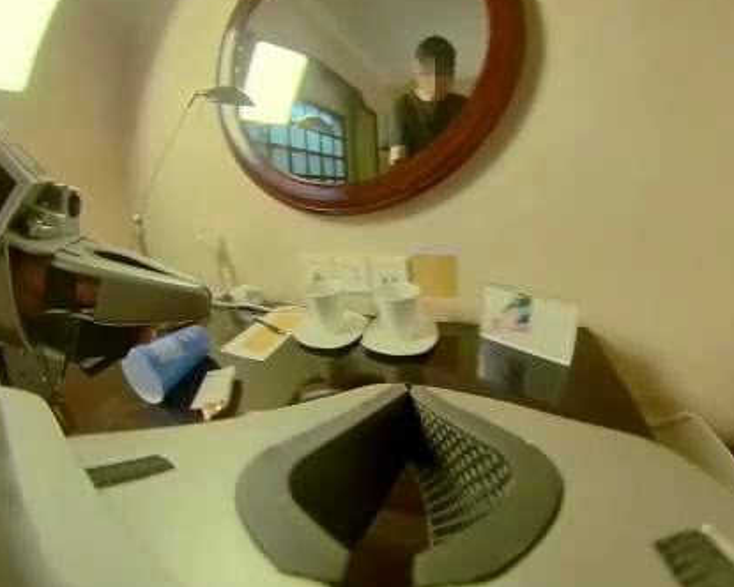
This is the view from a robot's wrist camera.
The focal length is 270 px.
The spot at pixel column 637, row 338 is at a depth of 41 centimeters.
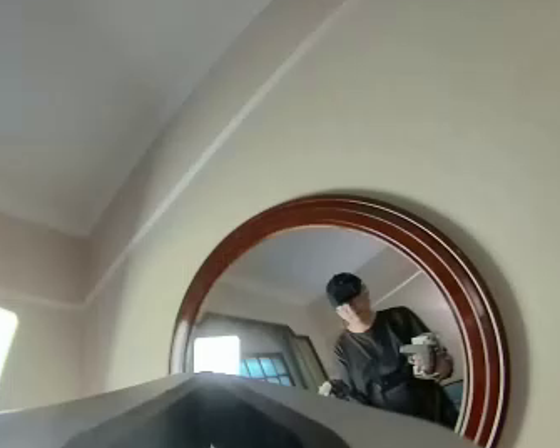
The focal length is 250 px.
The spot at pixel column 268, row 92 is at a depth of 94 centimeters.
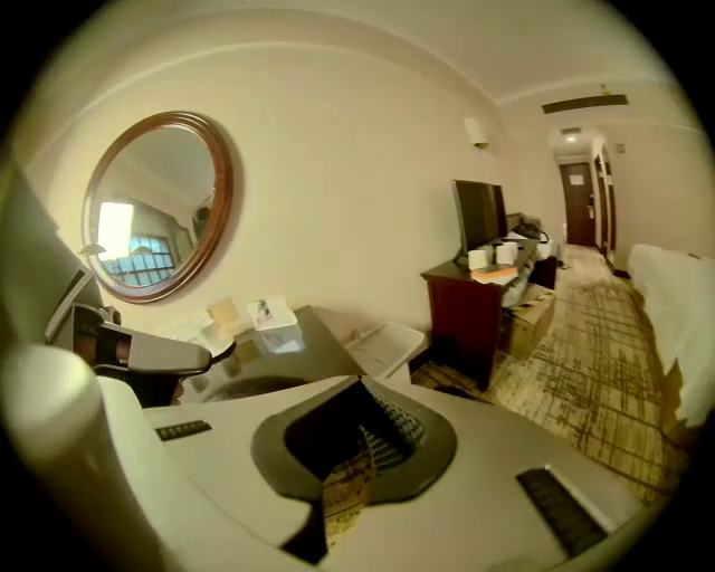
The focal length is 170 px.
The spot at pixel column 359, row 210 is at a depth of 72 centimeters.
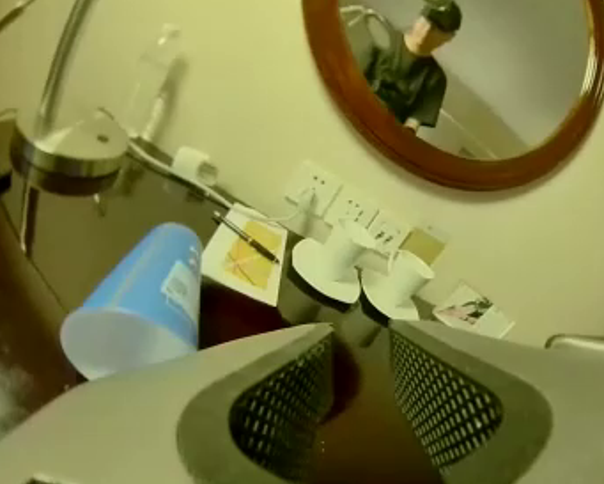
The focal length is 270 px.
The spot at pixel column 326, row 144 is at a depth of 49 centimeters.
